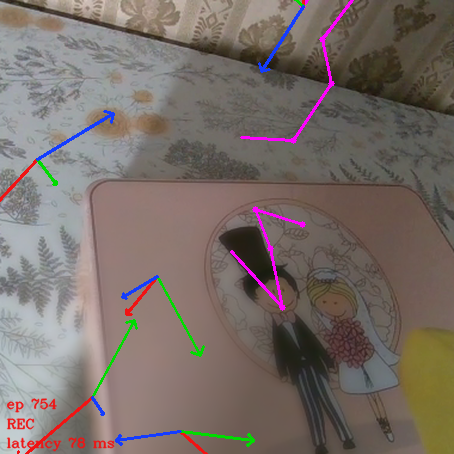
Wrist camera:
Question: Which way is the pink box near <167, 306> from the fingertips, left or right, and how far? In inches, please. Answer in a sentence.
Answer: The left/right displacement of the pink box near <167, 306> relative to the tool tip is 0.1 inches right.

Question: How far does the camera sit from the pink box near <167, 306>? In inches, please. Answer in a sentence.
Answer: As far as I can tell, the pink box near <167, 306> is 9.3 inches from the camera.

